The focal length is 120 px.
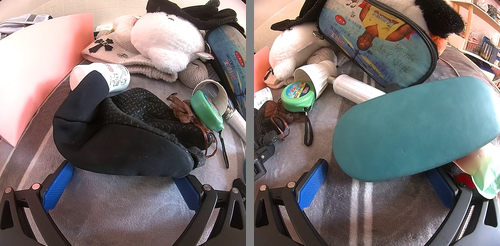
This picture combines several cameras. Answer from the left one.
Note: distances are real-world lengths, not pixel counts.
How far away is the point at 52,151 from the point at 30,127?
0.05 meters

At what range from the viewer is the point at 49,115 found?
11.6cm

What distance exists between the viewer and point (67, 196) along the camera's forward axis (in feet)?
0.25

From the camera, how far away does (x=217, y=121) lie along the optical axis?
8.2 centimetres

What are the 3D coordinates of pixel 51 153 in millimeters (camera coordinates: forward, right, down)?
(93, -68, 29)

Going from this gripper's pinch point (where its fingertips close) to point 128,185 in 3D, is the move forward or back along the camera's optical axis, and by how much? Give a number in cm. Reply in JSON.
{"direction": "back", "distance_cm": 4.1}

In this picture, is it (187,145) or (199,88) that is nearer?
(187,145)

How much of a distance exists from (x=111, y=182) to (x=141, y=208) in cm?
3.4

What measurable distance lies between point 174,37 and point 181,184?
138 mm

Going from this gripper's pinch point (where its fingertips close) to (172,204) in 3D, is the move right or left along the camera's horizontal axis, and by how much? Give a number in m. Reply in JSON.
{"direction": "right", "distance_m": 0.045}

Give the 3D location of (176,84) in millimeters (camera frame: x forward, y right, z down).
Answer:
(144, 75, -54)

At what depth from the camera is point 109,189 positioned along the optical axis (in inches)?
3.38

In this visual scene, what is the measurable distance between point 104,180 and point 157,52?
5.29 inches

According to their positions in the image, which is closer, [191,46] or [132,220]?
[132,220]

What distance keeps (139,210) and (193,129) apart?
7.7cm

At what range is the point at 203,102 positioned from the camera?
0.09 m

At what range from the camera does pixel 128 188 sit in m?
0.09

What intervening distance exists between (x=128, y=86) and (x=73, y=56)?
3.80 inches

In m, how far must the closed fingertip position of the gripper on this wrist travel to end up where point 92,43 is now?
0.18

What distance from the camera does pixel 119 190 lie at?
0.09 metres

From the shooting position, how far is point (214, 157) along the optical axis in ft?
0.28

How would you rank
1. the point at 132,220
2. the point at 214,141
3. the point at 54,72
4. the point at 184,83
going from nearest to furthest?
1. the point at 132,220
2. the point at 214,141
3. the point at 54,72
4. the point at 184,83

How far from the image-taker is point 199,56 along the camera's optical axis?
0.391ft

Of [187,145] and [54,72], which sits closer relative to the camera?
[187,145]

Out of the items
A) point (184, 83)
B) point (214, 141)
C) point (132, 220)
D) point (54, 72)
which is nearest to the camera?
point (132, 220)

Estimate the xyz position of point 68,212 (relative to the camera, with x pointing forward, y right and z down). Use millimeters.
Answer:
(68, -45, 73)

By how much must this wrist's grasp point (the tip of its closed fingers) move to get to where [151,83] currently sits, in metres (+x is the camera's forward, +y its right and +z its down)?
(0.009, 0.039, -0.088)
